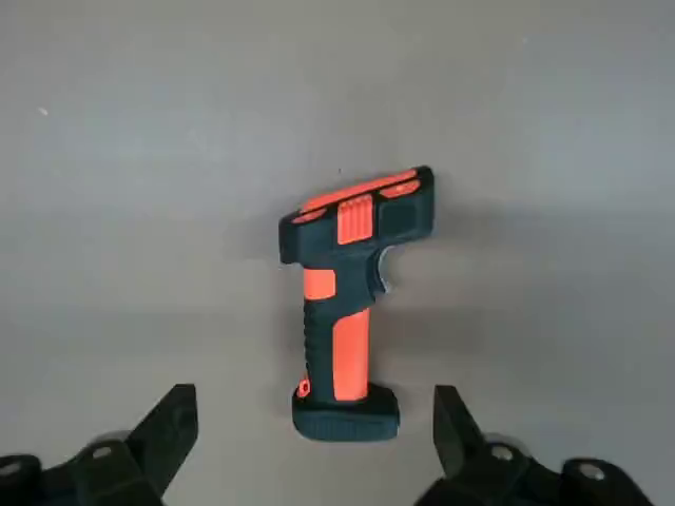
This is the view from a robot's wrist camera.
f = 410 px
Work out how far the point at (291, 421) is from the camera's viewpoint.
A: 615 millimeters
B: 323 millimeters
B
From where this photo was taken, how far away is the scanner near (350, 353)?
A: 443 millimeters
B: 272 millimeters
B
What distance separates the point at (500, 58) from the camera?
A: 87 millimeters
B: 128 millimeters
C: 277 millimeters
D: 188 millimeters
C
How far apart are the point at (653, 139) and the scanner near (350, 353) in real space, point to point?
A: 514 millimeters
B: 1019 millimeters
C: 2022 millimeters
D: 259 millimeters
D
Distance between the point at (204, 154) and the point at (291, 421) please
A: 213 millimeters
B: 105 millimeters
A
